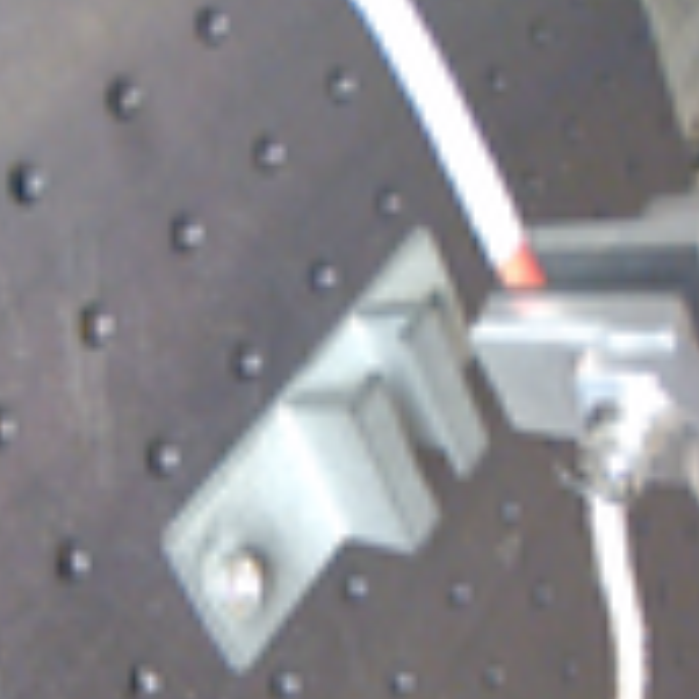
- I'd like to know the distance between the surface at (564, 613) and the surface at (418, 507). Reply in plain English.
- It comes to 9.7 cm.
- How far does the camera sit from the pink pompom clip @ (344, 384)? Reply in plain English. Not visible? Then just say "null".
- null
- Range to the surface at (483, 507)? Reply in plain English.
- Maybe 23.1 cm.
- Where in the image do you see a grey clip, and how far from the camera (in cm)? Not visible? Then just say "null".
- (345, 467), 18.2 cm
